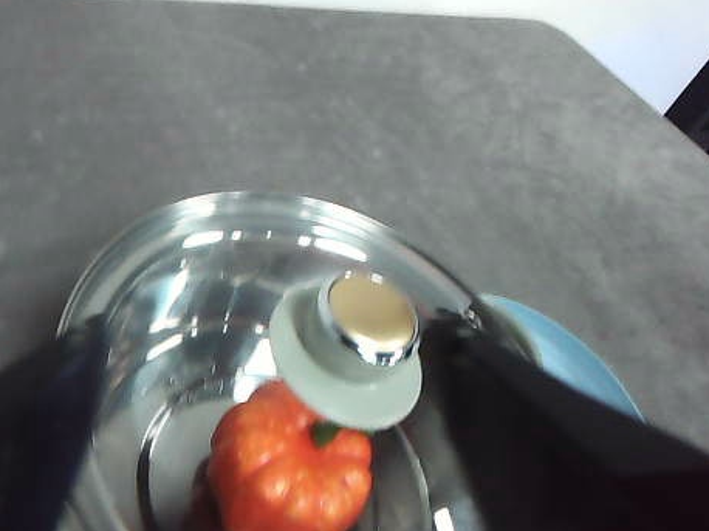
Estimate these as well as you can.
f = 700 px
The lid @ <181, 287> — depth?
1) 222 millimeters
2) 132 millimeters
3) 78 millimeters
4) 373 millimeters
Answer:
4
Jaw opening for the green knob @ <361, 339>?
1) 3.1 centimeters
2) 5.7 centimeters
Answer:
2
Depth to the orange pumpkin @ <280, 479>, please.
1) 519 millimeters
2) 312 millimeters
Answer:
2
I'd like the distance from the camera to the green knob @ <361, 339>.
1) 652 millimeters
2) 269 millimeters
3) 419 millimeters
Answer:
2
